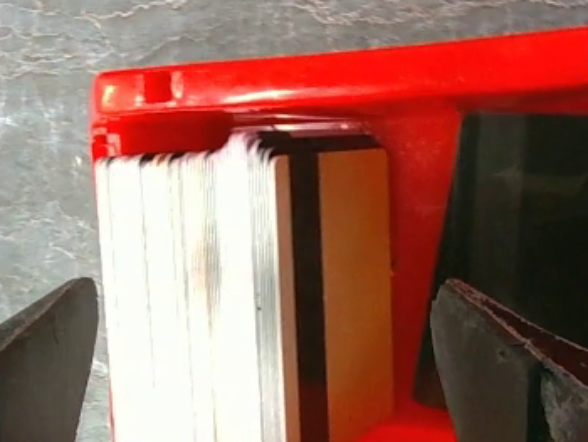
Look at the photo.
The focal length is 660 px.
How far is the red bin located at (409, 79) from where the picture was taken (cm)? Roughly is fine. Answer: 13cm, roughly.
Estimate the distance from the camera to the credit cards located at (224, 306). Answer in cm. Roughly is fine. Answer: 16cm or so.
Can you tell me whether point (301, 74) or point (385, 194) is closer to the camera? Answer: Should be point (301, 74).
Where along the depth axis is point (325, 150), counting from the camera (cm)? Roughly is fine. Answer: I'd estimate 17cm.
